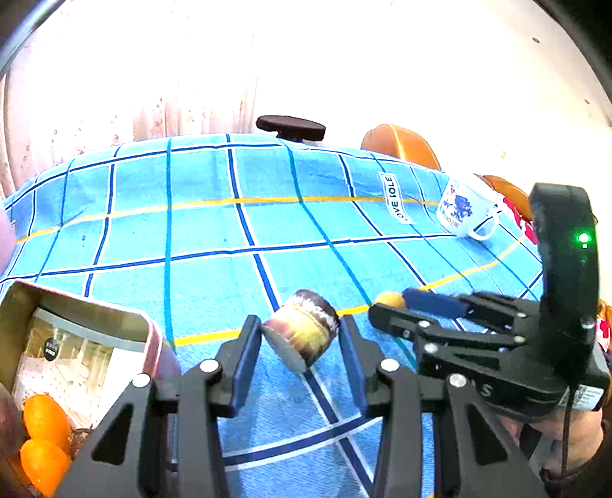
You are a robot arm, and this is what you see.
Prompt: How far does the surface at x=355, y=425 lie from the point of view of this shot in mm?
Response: 111 millimetres

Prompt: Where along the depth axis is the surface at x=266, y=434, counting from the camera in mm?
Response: 102 millimetres

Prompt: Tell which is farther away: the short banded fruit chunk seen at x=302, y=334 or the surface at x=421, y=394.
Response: The short banded fruit chunk seen at x=302, y=334

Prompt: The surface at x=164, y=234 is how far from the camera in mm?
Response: 198 millimetres

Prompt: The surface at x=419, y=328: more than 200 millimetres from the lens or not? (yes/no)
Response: No

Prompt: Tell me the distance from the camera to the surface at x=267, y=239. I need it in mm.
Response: 221 millimetres

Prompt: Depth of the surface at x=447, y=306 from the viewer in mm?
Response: 153 millimetres

